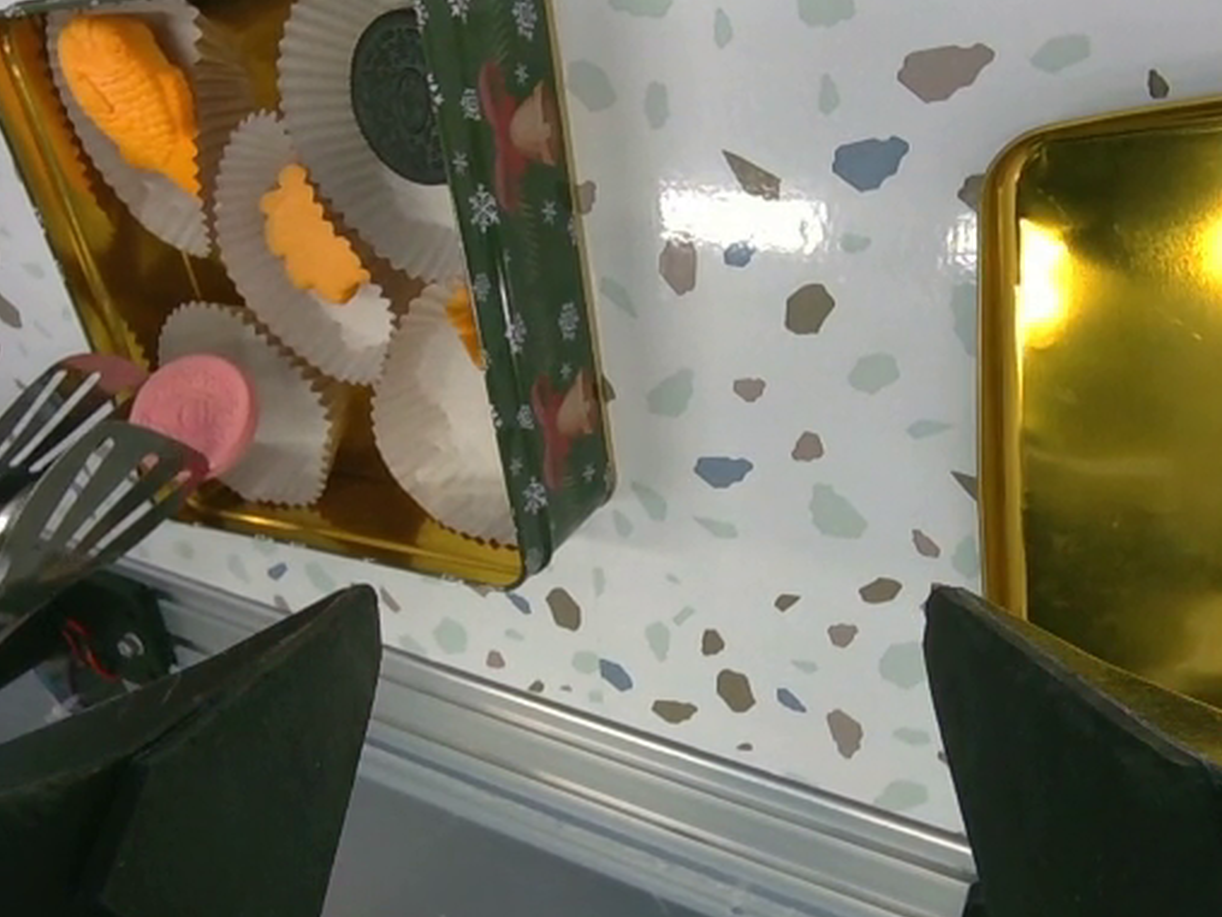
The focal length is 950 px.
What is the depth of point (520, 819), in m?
0.43
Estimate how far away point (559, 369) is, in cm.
27.5
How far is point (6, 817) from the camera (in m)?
0.06
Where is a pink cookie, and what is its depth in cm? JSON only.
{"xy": [196, 407], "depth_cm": 31.9}
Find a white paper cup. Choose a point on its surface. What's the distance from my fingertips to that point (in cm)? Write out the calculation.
Where the fingertips would meet: pixel (650, 610), depth ≈ 14.9 cm
White paper cup: pixel (285, 415), depth ≈ 33.0 cm
Ahead = object depth − fingertip depth = 33.0 − 14.9 = 18.1 cm
Right of the fingertips ≈ -13.0 cm
Down from the fingertips ≈ -4.6 cm
Total distance = √(ahead² + right² + down²) = √(18.1² + (-13.0)² + (-4.6)²) = 22.8 cm
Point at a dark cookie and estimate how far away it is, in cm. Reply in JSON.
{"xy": [395, 68], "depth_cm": 25.5}
